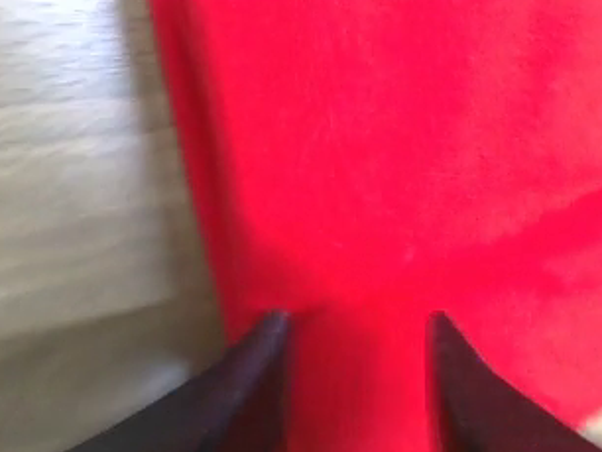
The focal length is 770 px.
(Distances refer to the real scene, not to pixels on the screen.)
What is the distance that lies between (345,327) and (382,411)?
0.023m

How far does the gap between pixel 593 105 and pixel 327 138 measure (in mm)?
85

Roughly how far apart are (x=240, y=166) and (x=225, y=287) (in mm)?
27

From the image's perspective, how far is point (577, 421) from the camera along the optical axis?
0.718ft

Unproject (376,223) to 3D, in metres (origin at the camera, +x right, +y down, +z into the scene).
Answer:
(0.018, -0.001, 0.176)

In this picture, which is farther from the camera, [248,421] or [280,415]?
[280,415]

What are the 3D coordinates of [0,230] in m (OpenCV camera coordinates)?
(-0.054, 0.001, 0.147)

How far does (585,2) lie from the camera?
0.199 meters

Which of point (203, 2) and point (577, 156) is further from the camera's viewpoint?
point (577, 156)

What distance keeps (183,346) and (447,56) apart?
0.090m

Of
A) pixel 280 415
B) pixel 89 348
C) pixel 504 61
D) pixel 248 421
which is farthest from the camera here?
pixel 504 61

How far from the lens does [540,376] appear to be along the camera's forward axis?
0.205m

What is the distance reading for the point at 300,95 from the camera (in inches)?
6.47

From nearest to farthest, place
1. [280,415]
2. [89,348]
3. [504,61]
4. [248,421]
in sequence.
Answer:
[248,421] < [280,415] < [89,348] < [504,61]

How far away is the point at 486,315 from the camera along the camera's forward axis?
0.193 metres

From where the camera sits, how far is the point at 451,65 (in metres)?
0.182

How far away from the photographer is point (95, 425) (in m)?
0.161

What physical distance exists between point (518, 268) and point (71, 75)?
0.118m

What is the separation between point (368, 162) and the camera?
0.571 feet

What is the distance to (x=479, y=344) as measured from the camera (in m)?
0.193

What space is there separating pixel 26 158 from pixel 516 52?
0.385 ft

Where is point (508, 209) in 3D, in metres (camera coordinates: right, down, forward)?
(0.054, -0.004, 0.197)
